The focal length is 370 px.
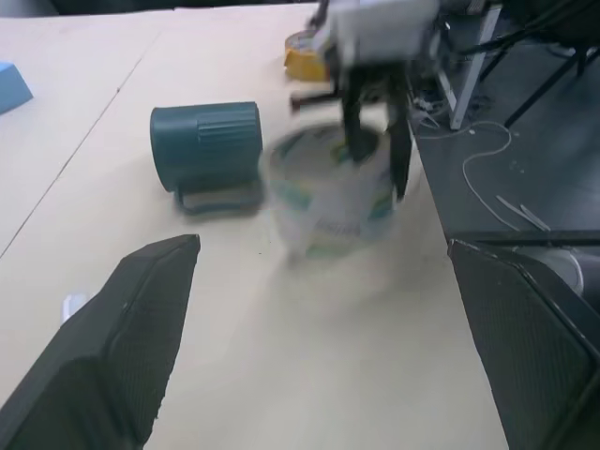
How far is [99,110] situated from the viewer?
18.31 inches

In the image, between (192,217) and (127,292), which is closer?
(127,292)

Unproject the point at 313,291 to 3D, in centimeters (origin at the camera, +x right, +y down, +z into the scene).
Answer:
(1.0, 4.9, 28.2)

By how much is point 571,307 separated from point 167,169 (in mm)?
305

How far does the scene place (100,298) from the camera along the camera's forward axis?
66 millimetres

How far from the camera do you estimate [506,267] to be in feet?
0.25

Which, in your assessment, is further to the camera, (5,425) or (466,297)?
(466,297)

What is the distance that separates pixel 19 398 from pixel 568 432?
8.6 centimetres

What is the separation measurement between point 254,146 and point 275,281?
11.8 cm

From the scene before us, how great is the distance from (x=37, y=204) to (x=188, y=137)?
17.6cm

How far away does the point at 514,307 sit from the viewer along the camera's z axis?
0.238 feet

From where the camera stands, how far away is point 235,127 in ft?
1.03

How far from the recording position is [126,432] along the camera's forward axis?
64 mm

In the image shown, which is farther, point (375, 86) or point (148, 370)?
point (375, 86)

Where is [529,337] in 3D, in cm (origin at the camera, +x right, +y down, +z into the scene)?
(4.2, 2.1, 6.8)

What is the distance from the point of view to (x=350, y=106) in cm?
25.4

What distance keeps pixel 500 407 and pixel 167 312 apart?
0.07 m

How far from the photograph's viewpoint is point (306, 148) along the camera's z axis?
0.27 m

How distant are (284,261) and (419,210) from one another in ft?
0.43

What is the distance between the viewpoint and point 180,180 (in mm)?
324

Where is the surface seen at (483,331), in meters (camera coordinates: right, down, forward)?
(0.042, 0.024, 0.084)

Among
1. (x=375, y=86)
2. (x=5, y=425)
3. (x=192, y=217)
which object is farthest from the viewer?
(x=192, y=217)

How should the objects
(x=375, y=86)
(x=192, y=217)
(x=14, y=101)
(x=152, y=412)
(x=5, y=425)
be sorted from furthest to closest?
(x=14, y=101)
(x=192, y=217)
(x=375, y=86)
(x=152, y=412)
(x=5, y=425)
